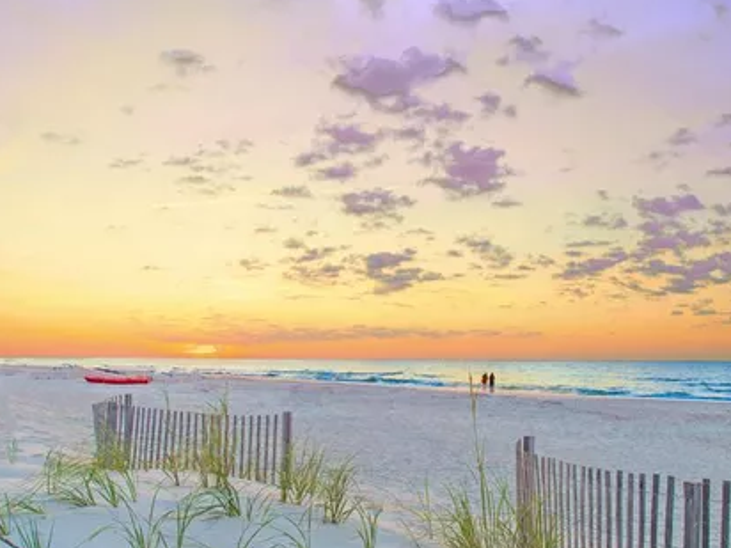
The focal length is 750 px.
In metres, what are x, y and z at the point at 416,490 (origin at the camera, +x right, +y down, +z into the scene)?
(0.75, 3.24, 10.99)

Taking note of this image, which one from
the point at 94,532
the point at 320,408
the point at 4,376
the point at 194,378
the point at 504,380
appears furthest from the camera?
the point at 504,380

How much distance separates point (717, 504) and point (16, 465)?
33.6ft

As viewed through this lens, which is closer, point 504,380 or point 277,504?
point 277,504

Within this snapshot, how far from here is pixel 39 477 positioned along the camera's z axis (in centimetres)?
809

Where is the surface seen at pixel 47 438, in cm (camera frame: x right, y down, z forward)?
(-682, 357, 1595)

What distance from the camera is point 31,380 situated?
39744 mm

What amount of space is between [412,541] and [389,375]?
65658 mm

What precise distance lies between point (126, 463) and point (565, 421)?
57.1 feet

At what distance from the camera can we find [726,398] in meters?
37.6

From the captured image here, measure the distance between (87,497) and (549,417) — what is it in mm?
19499

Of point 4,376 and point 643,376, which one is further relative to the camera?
point 643,376

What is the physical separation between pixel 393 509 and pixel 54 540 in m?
4.26

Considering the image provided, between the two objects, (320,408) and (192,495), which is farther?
(320,408)

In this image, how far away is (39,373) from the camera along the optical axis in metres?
52.4

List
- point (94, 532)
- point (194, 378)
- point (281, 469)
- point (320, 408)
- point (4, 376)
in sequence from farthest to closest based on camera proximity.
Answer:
1. point (194, 378)
2. point (4, 376)
3. point (320, 408)
4. point (281, 469)
5. point (94, 532)

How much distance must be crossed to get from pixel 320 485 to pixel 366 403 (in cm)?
2287

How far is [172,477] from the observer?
8122 mm

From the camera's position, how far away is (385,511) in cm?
860

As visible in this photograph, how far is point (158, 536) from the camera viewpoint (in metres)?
5.51

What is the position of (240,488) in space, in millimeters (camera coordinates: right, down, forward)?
(-1335, 2309, 7912)

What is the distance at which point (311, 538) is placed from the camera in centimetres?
604

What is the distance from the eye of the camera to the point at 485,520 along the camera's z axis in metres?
5.33
